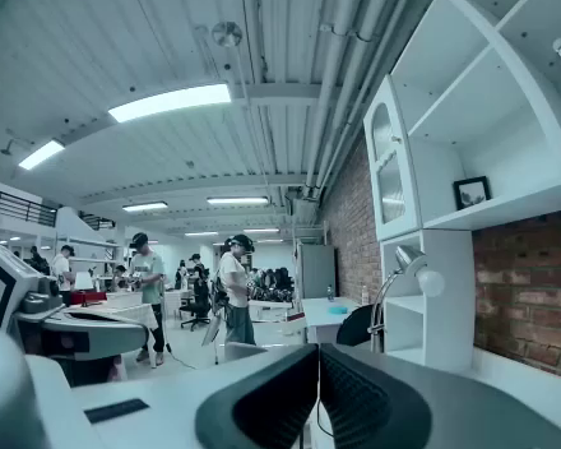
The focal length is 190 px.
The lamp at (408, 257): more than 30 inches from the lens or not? no
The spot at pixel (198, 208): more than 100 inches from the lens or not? yes
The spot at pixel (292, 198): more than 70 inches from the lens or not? yes
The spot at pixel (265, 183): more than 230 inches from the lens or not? no
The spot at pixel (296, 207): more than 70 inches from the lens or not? yes
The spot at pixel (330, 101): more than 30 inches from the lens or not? yes
